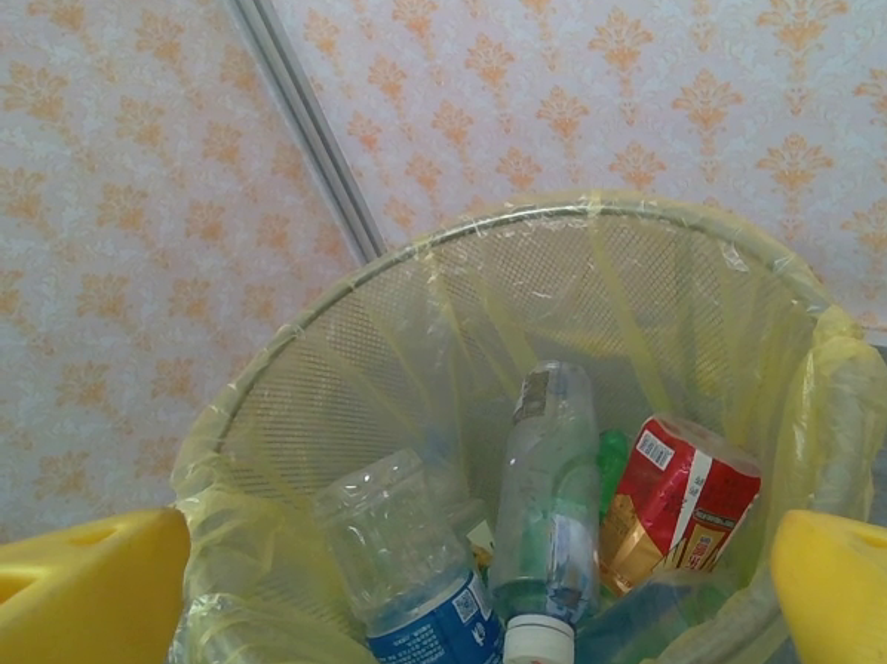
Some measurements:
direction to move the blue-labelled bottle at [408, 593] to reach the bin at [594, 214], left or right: right
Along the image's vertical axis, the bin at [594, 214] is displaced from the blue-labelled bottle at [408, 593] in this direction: up.
